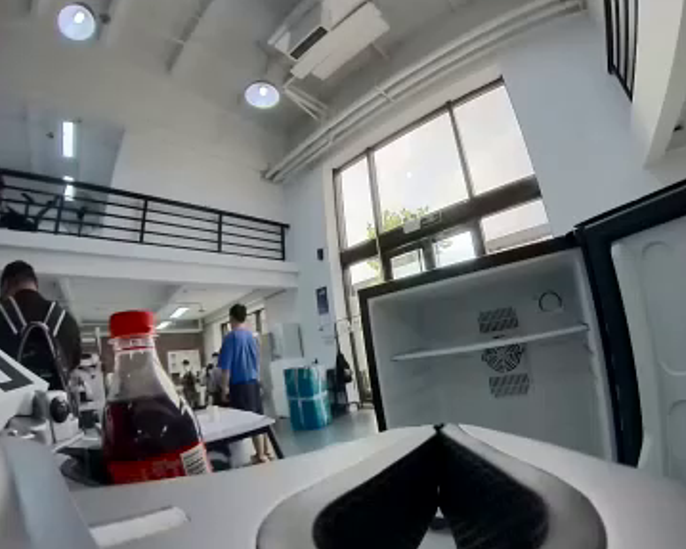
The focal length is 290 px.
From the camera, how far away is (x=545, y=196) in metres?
2.58

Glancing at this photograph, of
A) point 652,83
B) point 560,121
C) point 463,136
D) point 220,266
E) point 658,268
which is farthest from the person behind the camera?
point 220,266

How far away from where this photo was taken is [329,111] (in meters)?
4.98

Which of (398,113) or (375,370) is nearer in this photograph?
(375,370)

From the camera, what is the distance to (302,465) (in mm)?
75

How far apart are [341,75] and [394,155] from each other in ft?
5.56

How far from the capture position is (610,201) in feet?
6.60

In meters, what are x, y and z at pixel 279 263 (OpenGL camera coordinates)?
(-1.170, 0.212, -5.552)

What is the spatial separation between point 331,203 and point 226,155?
7.014 ft

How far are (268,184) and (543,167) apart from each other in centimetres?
492.0

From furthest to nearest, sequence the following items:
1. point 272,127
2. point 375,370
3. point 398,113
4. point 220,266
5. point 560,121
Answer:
point 272,127 > point 220,266 > point 398,113 > point 560,121 > point 375,370

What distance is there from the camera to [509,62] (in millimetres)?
2964

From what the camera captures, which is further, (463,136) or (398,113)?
(398,113)

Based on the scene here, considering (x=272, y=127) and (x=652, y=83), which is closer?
(x=652, y=83)

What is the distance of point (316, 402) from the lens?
3951mm

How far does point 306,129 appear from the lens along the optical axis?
545.5 cm

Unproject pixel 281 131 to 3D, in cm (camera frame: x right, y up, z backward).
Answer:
(-137.7, 293.6, -592.9)

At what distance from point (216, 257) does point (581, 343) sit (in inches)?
201.69

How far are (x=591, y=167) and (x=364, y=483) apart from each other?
3.49m

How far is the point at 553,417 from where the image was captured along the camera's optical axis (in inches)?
17.50

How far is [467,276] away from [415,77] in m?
4.45

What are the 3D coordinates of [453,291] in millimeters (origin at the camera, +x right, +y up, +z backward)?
(205, -32, -513)

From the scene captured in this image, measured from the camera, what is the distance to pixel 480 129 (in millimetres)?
3513
